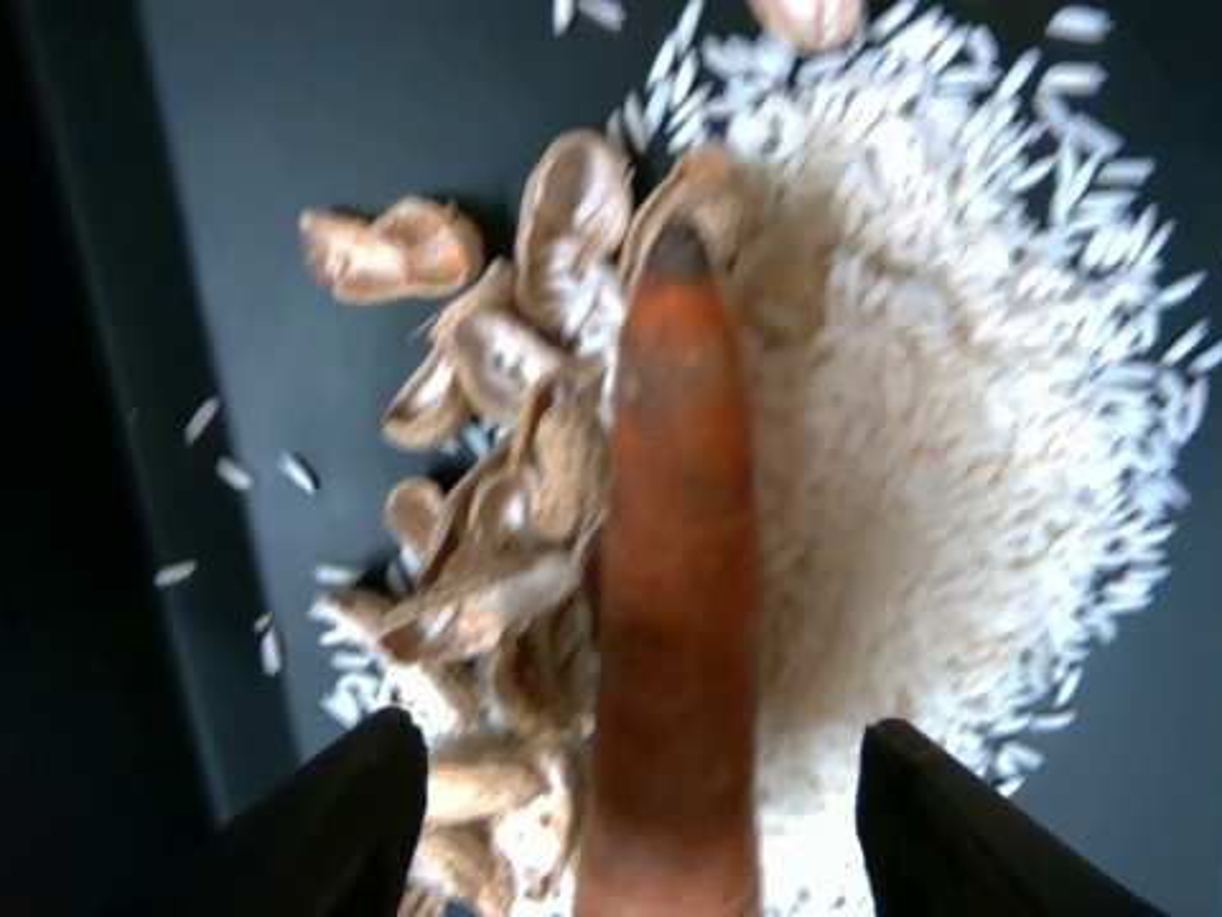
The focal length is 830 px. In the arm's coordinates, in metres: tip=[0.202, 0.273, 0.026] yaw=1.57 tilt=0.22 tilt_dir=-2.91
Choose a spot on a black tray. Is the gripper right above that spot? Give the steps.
Black tray: at (248, 110)
Spot straight below the gripper: (635, 753)
Error right in the picture ≈ -0.054 m
Error up in the picture ≈ 0.074 m
Picture right, in the arm's axes = (cos(yaw), sin(yaw)) = (cos(1.57), sin(1.57)) = (0.001, 1.000)
Picture up, in the arm's axes = (-sin(yaw), cos(yaw)) = (-1.000, 0.001)
Move = error right × picture right + error up × picture up = -0.054 × (0.001, 1.000) + 0.074 × (-1.000, 0.001) = (-0.074, -0.054) m
New position = tip + move = (0.202, 0.273) + (-0.074, -0.054) = (0.128, 0.219) m
Distance to move = √((-0.074)² + (-0.054)²) = 0.092 m
Lined up (within 0.02 m)? 0.092 ≥ 0.02, so no
